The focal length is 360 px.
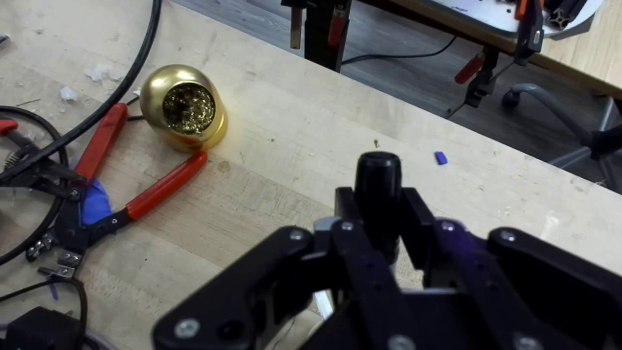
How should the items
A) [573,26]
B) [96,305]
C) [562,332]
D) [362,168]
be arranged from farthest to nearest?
[573,26] → [96,305] → [362,168] → [562,332]

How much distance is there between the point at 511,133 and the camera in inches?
54.84

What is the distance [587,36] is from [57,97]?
64.6 cm

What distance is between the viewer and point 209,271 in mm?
325

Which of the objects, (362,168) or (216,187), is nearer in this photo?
(362,168)

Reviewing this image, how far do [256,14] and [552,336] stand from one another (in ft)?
5.093

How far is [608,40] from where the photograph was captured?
477 millimetres

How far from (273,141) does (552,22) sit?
0.403 m

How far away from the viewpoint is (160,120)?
299mm

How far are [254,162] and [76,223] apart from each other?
168 mm

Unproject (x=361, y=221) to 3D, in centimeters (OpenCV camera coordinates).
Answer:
(1.8, 1.7, 13.5)

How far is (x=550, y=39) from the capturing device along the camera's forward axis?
0.473 meters

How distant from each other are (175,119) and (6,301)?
217 millimetres

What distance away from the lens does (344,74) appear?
1.416 m

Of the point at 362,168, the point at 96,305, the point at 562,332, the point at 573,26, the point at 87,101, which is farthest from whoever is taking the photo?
the point at 573,26

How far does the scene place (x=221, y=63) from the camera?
0.379 m

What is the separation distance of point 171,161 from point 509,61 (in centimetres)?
43.8

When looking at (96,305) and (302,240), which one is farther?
(96,305)

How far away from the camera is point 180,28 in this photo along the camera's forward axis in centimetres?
38.7

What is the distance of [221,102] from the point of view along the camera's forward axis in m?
0.336

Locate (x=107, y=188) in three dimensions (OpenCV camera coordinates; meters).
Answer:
(-0.196, 0.012, 0.341)

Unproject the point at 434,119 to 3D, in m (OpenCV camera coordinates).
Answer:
(0.126, -0.059, 0.372)

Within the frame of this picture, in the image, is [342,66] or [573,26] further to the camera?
[342,66]
